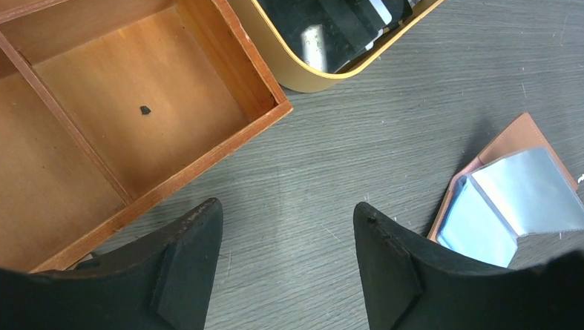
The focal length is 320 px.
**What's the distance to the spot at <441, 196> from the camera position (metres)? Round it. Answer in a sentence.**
Judging by eye, the spot at <441, 196> is 0.28 m from the camera.

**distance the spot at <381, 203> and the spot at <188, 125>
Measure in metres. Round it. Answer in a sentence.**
As the crow flies, the spot at <381, 203> to the spot at <188, 125> is 0.15 m.

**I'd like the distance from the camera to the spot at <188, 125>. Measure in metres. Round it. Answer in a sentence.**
The photo places the spot at <188, 125> at a depth of 0.19 m.

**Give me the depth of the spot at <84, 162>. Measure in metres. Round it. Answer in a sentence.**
The camera's distance to the spot at <84, 162> comes out to 0.16 m.

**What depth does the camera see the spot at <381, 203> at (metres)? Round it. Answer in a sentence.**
In camera coordinates, the spot at <381, 203> has a depth of 0.25 m.

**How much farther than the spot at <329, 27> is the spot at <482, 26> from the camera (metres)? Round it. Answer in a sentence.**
Subtracting the depth of the spot at <329, 27> from that of the spot at <482, 26> gives 0.12 m.

